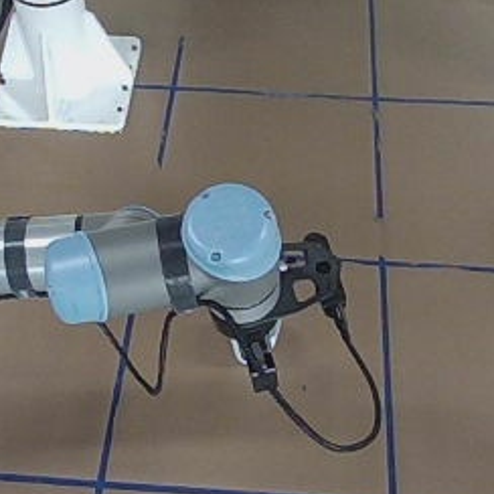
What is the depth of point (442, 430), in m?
1.067
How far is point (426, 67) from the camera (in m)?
1.521
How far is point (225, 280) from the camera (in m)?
0.605
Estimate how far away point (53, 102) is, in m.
1.395
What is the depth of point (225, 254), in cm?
57.6
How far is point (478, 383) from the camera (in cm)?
111.5
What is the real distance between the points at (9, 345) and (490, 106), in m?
1.004
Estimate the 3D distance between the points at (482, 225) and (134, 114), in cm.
68.3
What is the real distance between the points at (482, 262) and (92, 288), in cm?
82.8
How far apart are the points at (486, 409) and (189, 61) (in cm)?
90.5
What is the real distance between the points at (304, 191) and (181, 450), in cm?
52.5
